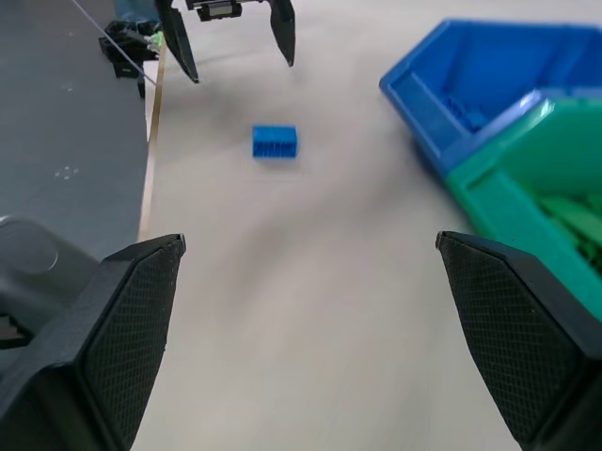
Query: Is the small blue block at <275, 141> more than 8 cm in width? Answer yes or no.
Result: No
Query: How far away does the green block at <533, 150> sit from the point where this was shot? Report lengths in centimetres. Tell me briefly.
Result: It's roughly 20.8 cm from the lens.
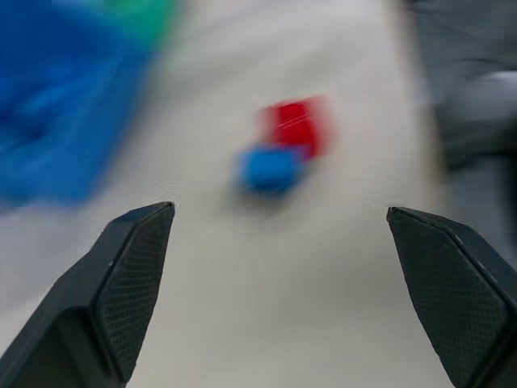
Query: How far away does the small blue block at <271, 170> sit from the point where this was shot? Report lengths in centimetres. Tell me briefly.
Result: It's roughly 18.8 cm from the lens.
